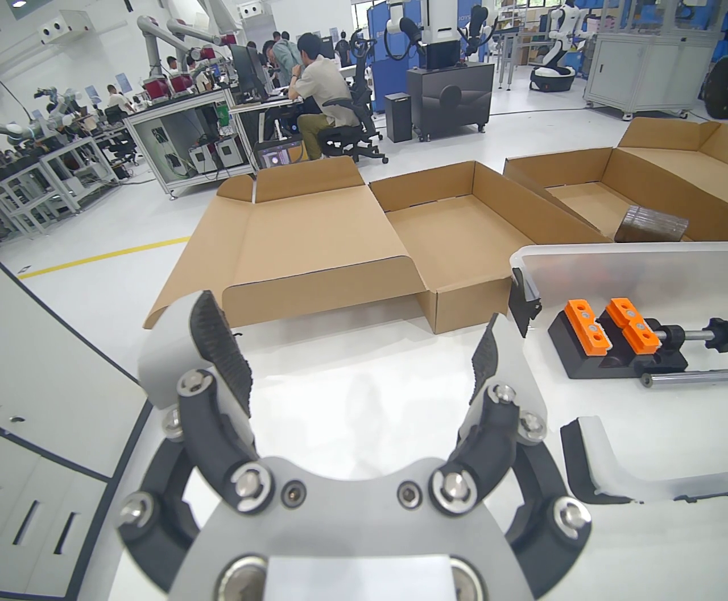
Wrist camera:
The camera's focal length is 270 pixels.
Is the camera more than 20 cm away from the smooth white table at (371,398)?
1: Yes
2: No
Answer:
1
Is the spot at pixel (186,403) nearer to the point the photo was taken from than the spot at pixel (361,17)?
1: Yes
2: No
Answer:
1
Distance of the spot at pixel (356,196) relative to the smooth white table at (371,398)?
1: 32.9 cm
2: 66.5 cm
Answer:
1
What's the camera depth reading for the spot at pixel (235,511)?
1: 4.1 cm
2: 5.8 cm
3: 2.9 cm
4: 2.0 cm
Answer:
2
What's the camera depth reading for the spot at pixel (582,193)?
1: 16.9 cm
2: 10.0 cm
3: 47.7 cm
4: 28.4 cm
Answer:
3
